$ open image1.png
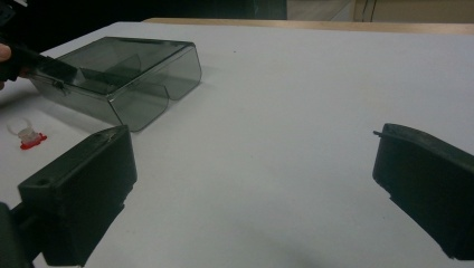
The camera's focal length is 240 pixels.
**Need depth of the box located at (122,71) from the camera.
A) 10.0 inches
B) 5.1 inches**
A

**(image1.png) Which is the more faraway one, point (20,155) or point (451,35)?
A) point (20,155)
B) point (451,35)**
B

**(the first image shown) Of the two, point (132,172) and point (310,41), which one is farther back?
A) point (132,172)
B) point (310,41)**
B

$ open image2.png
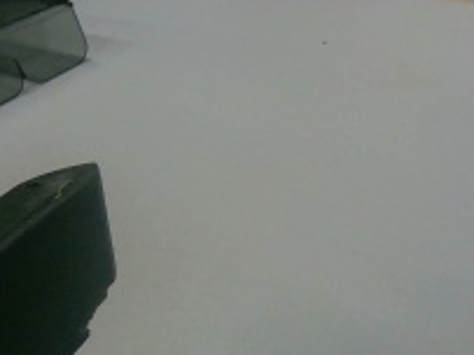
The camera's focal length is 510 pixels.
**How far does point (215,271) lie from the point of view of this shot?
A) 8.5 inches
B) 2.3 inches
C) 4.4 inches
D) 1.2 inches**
A

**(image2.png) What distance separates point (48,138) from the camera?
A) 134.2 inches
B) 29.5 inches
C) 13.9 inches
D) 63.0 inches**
C

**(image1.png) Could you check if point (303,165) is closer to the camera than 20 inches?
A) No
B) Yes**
B

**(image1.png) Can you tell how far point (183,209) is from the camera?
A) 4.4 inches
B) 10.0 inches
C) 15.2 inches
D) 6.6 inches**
D

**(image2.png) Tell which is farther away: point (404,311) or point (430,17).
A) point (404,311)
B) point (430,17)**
B

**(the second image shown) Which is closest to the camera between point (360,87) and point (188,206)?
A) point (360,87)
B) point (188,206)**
B

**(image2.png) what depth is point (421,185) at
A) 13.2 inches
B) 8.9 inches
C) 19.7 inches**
B

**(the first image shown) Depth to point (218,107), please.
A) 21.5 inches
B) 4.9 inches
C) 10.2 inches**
C

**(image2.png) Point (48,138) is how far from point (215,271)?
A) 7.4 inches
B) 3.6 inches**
A

